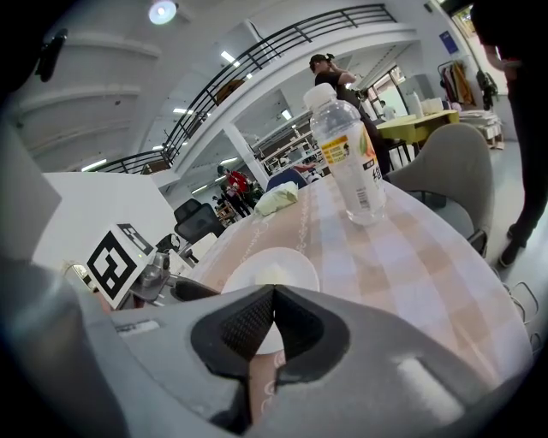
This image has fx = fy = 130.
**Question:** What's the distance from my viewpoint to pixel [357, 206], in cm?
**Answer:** 15.7 cm.

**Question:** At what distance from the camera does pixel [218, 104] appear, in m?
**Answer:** 2.397 m.

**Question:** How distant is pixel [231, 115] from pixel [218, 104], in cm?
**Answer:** 61.3 cm.

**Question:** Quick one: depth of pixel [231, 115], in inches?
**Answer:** 92.8 in.

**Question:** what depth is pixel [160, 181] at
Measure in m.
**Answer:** 2.929 m.

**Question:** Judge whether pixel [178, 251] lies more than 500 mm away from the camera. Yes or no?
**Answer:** Yes.

